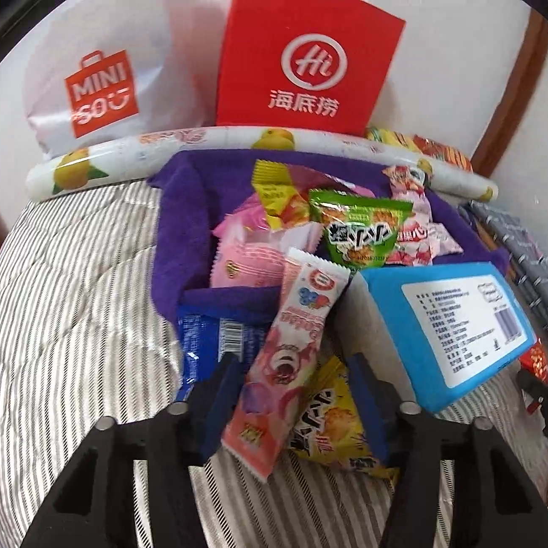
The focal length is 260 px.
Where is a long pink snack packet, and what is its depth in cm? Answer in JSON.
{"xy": [256, 432], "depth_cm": 10.7}
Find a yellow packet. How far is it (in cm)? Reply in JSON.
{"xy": [329, 434], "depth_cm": 10.5}
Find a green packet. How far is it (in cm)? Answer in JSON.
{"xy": [361, 227], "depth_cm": 17.4}
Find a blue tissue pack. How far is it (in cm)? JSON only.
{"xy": [439, 330], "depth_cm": 12.3}
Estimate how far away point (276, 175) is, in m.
0.149
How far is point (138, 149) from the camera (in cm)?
21.6
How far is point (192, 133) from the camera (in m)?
0.232
